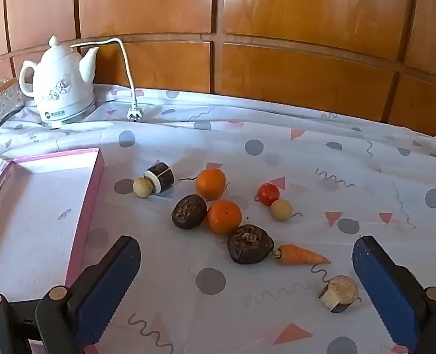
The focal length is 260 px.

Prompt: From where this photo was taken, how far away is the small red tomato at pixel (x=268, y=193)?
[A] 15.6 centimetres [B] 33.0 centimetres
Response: [B]

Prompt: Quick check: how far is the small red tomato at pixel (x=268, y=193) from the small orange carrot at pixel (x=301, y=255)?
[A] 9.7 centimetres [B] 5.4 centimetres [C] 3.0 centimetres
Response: [A]

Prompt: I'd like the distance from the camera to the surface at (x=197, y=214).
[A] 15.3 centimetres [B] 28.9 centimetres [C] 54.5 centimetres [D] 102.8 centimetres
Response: [B]

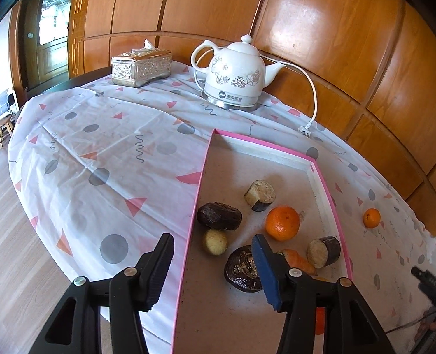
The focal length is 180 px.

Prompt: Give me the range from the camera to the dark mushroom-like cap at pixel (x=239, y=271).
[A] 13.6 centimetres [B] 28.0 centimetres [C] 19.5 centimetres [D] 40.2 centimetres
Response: [A]

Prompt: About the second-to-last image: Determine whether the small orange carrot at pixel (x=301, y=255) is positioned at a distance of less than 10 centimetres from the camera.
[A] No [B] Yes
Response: [A]

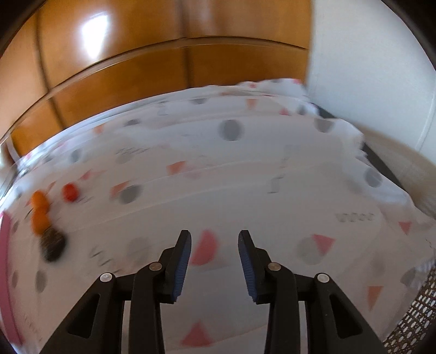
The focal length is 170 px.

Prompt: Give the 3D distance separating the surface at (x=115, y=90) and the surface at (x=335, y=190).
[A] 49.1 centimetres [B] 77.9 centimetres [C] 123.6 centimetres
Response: [A]

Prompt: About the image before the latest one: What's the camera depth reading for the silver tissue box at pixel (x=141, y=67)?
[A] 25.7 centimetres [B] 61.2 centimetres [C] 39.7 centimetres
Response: [C]

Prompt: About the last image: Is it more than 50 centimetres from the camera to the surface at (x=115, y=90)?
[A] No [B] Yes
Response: [A]

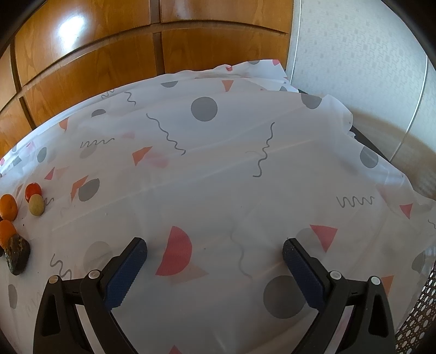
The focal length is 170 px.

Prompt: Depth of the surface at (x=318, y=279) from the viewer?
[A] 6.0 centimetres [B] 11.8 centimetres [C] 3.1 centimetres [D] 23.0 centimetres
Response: [A]

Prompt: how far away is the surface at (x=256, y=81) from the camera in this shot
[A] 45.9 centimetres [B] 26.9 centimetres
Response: [B]

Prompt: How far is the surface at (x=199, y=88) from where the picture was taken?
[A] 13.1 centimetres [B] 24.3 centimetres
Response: [B]

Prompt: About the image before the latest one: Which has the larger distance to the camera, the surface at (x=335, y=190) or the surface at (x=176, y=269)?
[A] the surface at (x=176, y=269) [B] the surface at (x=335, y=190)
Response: [B]

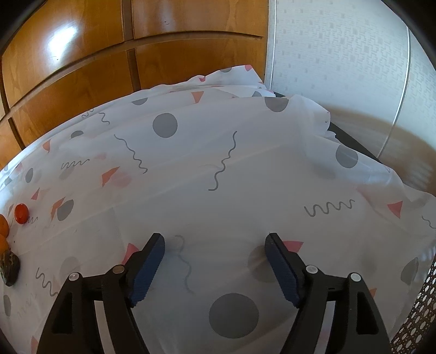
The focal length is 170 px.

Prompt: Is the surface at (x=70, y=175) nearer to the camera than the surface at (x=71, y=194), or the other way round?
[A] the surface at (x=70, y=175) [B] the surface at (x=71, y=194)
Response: [B]

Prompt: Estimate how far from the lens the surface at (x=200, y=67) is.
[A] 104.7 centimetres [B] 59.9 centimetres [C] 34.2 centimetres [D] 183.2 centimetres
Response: [C]

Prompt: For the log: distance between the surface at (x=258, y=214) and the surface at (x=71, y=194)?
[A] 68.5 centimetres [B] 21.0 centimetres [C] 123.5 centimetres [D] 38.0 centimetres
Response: [B]

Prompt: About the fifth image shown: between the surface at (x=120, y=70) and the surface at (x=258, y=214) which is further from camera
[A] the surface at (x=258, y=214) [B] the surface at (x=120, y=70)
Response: [B]

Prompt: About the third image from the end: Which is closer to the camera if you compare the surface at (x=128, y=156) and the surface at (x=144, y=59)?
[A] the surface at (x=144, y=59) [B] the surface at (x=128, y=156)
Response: [B]

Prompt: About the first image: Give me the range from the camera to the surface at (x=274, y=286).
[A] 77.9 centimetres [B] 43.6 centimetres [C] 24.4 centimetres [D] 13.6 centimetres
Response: [C]

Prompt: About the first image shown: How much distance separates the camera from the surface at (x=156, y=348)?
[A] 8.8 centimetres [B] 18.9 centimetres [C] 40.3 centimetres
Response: [B]

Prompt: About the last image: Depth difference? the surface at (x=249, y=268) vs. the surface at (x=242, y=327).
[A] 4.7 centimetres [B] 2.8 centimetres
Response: [B]

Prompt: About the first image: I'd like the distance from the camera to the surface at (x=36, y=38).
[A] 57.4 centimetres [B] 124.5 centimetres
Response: [A]

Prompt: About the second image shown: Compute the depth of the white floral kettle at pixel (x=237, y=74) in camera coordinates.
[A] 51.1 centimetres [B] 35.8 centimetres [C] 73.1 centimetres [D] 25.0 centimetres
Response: [B]

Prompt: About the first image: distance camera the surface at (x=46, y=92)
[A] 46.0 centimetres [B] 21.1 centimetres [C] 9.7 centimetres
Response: [A]

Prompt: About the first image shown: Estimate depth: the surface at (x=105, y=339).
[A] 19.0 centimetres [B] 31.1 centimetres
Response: [A]

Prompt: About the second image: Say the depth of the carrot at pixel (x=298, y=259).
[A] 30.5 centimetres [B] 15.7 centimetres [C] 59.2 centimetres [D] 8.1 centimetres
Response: [B]

